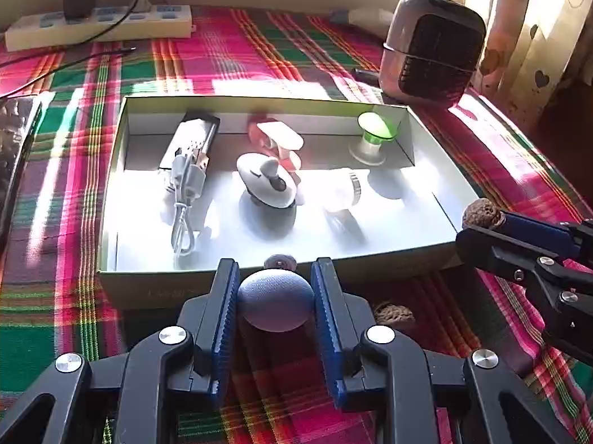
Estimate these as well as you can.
1. Trimming the image from the bottom edge upward, which of the blue-grey ball or the black remote stays visible longer?
The black remote
2. Would pushing the brown walnut to the left, as seen from the camera, move it toward the black remote?
Yes
3. If pixels are streamed from the bottom row upward, does the blue-grey ball arrive after the brown walnut?
No
4. If the camera's far clipping plane were pulled steadily inward, which of the blue-grey ball or the black remote would get clipped first?
The black remote
5. Assuming the lens faces south, is the brown walnut west or east of the white round lid?
West
6. In a left-right mirrored copy of this photo, which side shows the black remote, right or left?
Right
